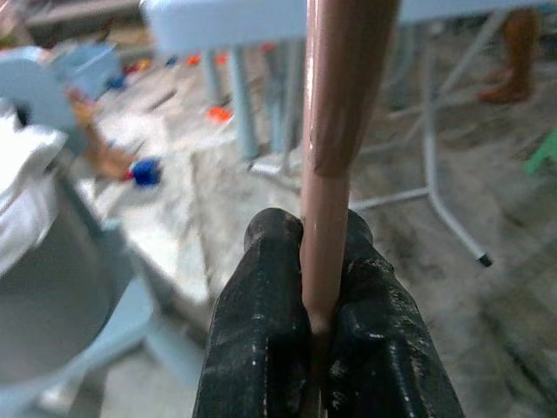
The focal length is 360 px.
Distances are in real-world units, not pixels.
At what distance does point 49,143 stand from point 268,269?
16.95 inches

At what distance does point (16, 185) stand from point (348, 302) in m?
0.384

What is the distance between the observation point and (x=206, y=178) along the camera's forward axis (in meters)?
1.216

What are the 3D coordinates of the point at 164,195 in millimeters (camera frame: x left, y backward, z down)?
(395, -1180, -51)

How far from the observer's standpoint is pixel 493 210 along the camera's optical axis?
1023 millimetres

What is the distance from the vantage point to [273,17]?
0.283 meters

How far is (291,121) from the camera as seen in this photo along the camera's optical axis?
878 mm

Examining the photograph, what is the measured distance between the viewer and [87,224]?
713 mm

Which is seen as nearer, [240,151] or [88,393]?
[88,393]

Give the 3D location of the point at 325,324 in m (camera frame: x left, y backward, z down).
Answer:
(-0.008, -0.065, 0.021)

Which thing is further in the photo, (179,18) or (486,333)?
(486,333)

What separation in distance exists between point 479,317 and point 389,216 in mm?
350

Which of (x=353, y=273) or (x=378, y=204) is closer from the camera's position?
(x=353, y=273)

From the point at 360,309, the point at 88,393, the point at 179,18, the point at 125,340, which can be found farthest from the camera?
the point at 88,393

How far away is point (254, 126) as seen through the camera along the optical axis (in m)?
1.209

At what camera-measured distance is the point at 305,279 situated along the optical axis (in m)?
0.064

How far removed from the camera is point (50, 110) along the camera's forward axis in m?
0.565

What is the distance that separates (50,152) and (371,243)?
0.431 metres

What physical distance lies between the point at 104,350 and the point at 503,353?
0.823 metres

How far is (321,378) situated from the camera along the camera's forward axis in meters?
0.067

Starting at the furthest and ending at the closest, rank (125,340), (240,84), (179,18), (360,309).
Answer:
(240,84) → (125,340) → (179,18) → (360,309)

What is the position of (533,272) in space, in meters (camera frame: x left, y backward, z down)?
(-0.641, -0.887, 0.156)

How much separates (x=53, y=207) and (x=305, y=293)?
39.6 cm
